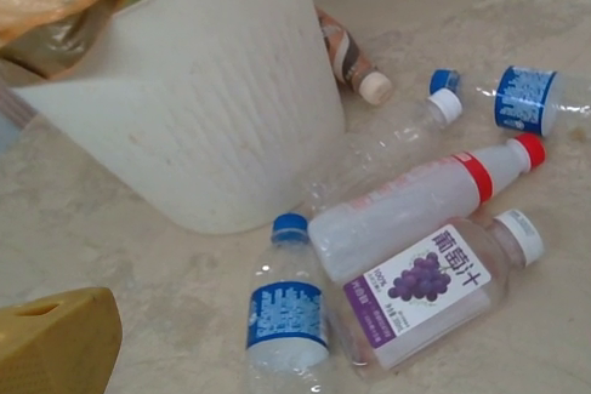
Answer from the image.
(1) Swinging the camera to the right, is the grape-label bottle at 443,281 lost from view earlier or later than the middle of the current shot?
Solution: later
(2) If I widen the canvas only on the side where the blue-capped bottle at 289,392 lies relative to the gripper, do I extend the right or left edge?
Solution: left
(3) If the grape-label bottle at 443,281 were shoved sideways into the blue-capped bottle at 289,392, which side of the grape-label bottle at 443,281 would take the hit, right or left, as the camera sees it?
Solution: left
